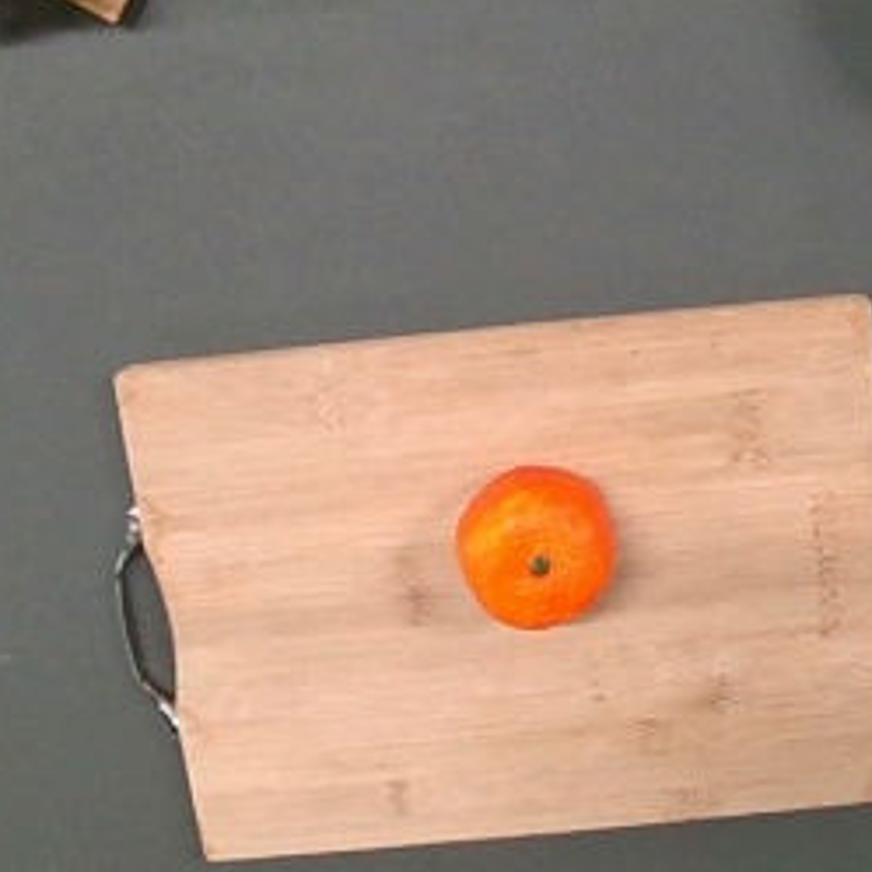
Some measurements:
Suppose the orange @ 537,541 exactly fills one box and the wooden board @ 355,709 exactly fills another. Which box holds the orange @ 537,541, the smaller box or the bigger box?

the smaller box

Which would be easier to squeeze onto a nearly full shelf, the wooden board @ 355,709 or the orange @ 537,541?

the orange

